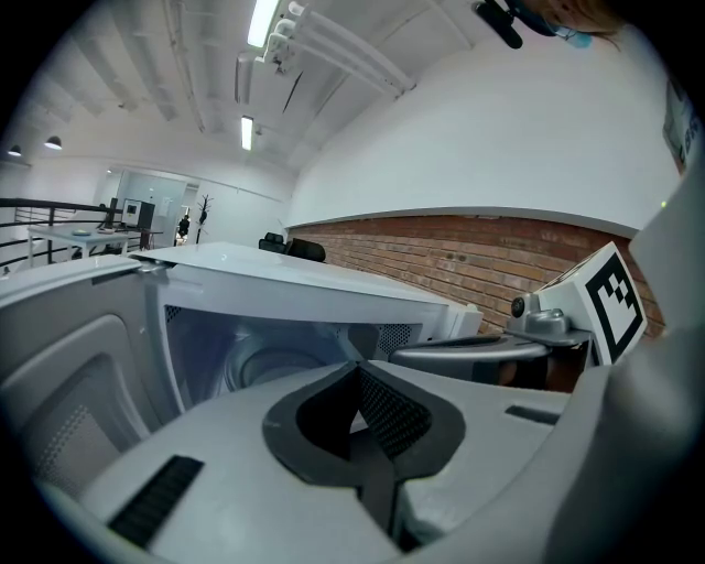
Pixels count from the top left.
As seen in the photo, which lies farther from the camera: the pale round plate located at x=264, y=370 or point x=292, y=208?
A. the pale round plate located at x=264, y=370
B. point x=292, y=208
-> B. point x=292, y=208
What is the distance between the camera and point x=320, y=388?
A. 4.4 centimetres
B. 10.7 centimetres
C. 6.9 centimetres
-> C. 6.9 centimetres
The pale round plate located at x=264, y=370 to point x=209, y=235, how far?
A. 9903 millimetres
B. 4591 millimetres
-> B. 4591 millimetres
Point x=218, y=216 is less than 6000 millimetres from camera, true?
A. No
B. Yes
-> B. Yes
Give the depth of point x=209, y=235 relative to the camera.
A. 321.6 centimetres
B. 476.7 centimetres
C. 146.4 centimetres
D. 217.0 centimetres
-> A. 321.6 centimetres
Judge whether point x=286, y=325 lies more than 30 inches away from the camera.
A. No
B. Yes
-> A. No
